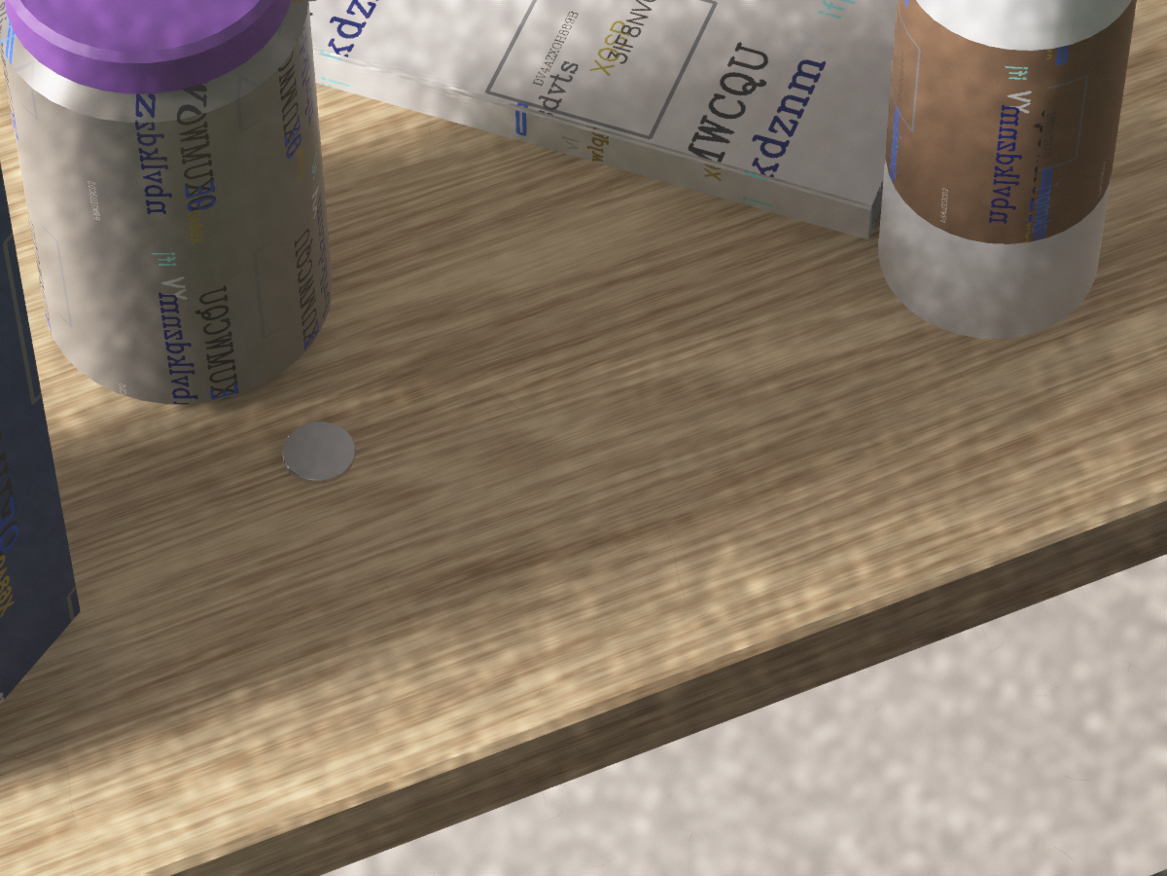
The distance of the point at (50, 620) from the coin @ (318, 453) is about 8.8 centimetres.
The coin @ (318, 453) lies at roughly 111.3 centimetres from the camera.
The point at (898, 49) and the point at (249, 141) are 16.9 centimetres apart.
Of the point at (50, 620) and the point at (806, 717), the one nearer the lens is the point at (50, 620).
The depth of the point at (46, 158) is 105.5 centimetres.
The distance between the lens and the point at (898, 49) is 108.2 centimetres.
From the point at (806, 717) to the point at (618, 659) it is 95.3 centimetres.
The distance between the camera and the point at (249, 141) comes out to 104.7 centimetres.
